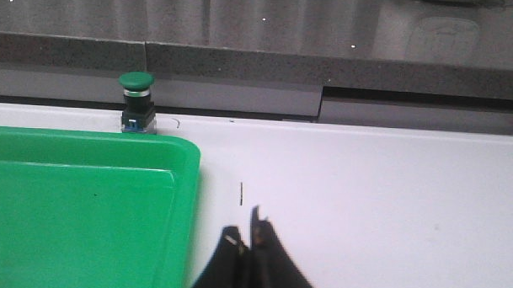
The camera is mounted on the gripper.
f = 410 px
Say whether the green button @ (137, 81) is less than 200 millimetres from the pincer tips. No
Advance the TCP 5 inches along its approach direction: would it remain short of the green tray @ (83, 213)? Yes
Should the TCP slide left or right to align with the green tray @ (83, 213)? left
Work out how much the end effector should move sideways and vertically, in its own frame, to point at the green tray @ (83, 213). 141 millimetres to the left and 114 millimetres down
